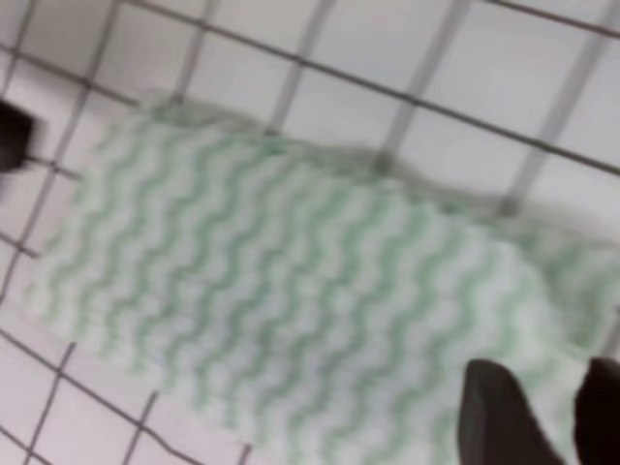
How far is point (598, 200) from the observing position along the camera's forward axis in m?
0.189

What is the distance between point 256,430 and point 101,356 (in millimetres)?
70

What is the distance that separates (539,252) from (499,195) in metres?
0.023

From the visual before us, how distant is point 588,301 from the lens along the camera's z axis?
0.621 ft

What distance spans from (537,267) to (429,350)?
0.044 metres

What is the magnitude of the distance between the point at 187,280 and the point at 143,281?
18 millimetres

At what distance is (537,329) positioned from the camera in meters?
0.192

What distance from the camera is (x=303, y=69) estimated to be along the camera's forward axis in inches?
8.86

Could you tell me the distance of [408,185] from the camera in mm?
208

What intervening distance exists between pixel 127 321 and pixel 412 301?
0.365 feet

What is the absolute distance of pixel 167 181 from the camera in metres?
0.225

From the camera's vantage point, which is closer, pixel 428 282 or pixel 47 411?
pixel 428 282

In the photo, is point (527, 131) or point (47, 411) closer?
point (527, 131)

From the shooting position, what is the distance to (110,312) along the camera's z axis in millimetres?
235

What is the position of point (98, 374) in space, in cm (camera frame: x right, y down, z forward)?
(-8.5, 5.3, 25.0)

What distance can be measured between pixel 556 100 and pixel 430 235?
6.0 cm

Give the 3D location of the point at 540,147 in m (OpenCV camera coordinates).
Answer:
(0.079, -0.034, 0.196)

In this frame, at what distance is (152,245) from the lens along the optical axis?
0.747 ft

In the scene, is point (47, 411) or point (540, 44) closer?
point (540, 44)

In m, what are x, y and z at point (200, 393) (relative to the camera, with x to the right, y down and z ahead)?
(-0.038, 0.056, 0.229)

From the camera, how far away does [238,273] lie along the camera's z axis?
22.1cm
